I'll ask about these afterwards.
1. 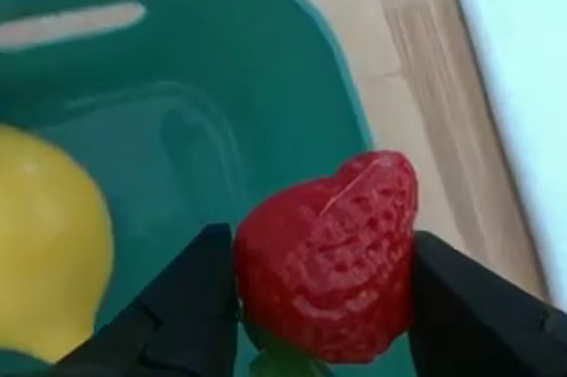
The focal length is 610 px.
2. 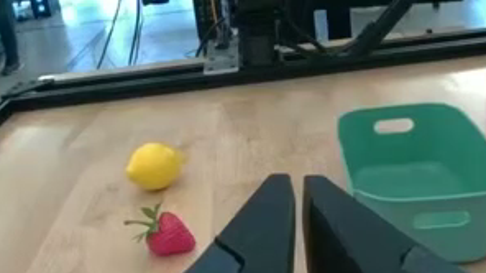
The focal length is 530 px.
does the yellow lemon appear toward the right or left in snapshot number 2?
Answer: left
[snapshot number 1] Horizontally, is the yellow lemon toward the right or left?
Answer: left
